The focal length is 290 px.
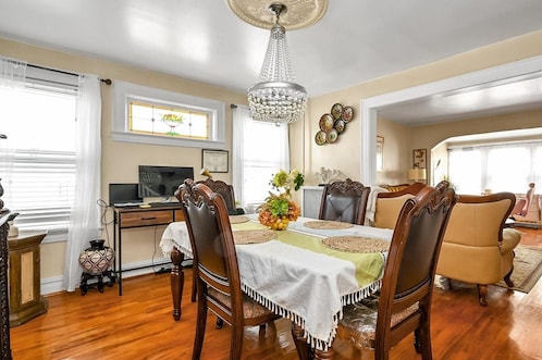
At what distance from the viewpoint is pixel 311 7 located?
200 centimetres

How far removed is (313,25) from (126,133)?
2.45 meters

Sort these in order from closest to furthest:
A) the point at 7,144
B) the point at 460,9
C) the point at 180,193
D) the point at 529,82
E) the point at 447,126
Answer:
the point at 180,193
the point at 460,9
the point at 7,144
the point at 529,82
the point at 447,126

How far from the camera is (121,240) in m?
3.29

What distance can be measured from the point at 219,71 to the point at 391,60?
6.70 feet

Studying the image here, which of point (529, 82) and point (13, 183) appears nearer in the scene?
point (13, 183)

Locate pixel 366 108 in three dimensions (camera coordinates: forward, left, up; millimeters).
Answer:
(3797, -1314, 980)

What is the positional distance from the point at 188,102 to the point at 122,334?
2.79m

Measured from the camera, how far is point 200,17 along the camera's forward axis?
241 centimetres

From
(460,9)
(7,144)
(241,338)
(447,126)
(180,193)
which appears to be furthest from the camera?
(447,126)

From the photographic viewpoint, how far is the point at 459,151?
7692mm

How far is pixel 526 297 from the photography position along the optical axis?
101 inches

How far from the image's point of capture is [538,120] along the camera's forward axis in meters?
5.18

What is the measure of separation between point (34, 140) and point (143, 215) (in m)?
1.25

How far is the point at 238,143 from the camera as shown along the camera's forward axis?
433 centimetres

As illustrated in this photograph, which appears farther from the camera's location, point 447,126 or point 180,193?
point 447,126

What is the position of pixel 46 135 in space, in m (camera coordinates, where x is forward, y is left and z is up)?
(3.13, 2.25, 0.45)

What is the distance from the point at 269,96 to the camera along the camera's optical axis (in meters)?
2.11

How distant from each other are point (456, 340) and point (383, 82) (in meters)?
2.97

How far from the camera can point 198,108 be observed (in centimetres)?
409

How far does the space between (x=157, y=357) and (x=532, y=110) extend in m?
7.25

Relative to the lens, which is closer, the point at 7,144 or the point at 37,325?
the point at 37,325

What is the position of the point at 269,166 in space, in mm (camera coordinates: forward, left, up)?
(4748, -1, 217)
